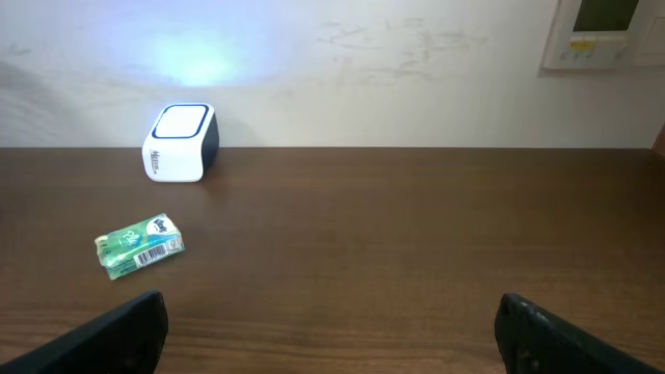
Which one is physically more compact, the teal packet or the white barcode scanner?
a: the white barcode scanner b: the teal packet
b

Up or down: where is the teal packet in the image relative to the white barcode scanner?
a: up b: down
b

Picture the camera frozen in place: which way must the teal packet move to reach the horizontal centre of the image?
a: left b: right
b

